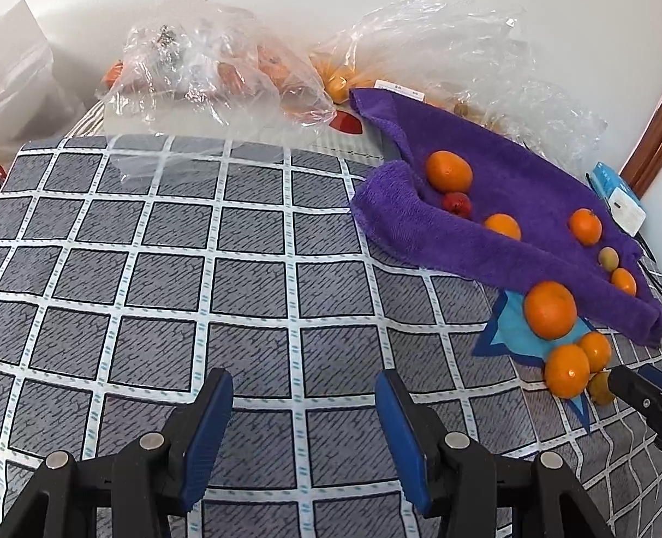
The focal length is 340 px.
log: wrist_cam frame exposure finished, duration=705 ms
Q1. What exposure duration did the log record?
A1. The log recorded an exposure duration of 705 ms.

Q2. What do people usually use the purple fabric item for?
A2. It looks like a towel, which is normally used for drying things.

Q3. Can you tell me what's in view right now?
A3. A black and blue gripper is over a grey checked cloth, with orange fruits on and near a purple towel and clear plastic bags at the back.

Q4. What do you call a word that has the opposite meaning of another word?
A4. It is called an antonym.

Q5. Give me the depth of the checked cloth at (146, 294). Measure in millimetres.
A5. 141

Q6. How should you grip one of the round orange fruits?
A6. Gently, without squeezing hard.

